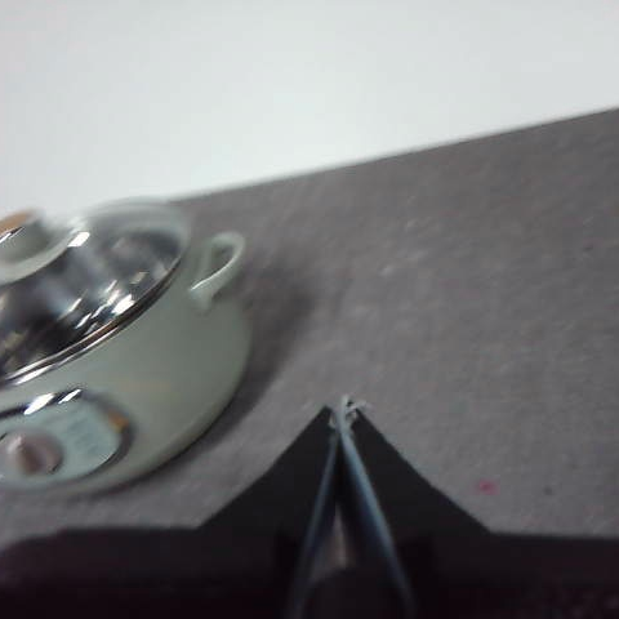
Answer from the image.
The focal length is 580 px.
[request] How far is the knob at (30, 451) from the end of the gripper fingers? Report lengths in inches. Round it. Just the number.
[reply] 13
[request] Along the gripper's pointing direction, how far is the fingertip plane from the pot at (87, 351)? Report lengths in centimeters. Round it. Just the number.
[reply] 22
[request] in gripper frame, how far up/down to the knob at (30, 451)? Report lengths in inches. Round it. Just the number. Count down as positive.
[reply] 6
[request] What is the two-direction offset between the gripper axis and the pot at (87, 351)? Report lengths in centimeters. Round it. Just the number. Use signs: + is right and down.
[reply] -16, 8
